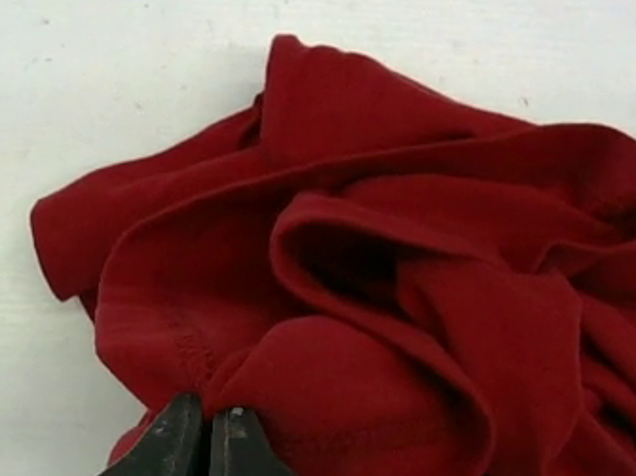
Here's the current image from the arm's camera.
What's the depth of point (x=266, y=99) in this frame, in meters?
About 0.305 m from the camera.
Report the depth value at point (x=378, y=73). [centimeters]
Point (x=378, y=73) sits about 32.0 cm away.
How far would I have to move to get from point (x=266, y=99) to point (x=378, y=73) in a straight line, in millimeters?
The distance is about 49 mm.
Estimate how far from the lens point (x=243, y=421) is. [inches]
Depth: 4.9 in.
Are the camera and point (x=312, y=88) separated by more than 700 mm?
No
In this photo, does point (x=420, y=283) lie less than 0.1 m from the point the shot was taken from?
No
